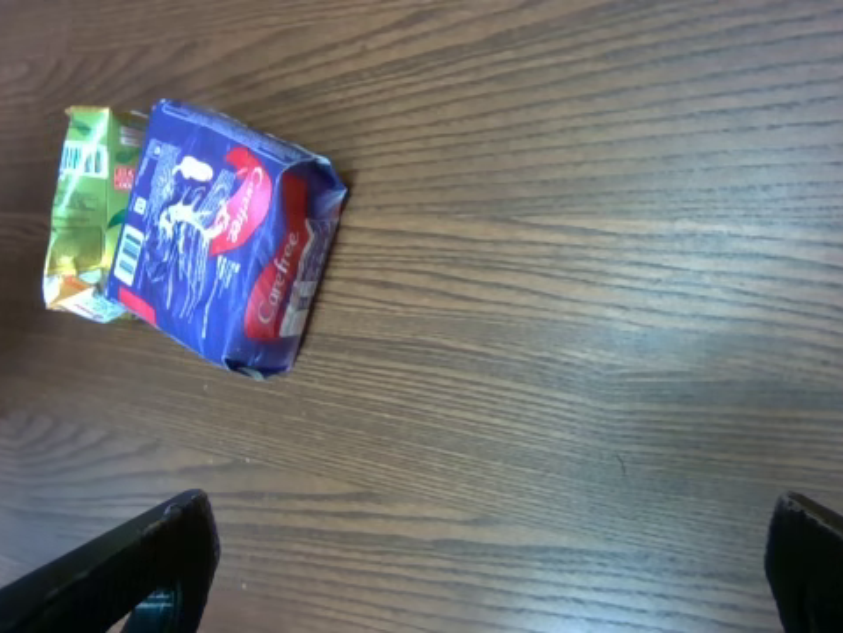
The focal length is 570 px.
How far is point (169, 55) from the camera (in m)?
0.403
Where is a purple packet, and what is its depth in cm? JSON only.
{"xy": [237, 196], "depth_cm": 30.0}
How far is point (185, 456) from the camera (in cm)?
39.3
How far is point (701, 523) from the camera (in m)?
0.270
